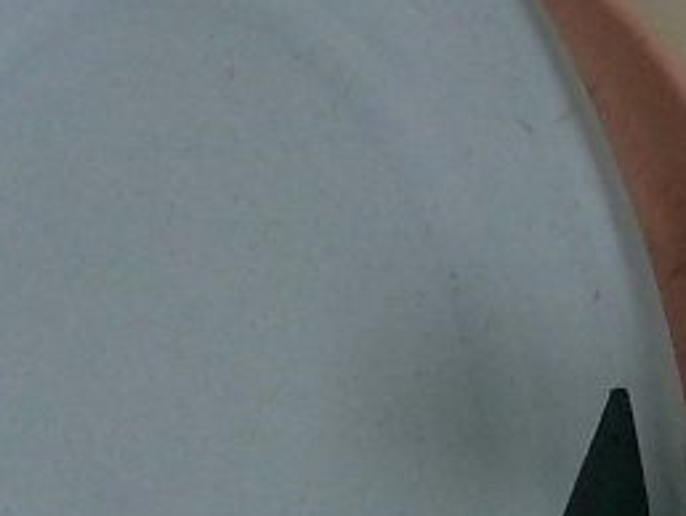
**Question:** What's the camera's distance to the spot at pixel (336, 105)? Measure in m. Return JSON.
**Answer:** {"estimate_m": 0.136}

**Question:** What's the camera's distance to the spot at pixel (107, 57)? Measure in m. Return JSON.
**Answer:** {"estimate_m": 0.168}

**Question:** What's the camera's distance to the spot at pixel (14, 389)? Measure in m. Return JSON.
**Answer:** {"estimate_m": 0.180}

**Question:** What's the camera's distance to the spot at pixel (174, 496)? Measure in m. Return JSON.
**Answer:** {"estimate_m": 0.154}

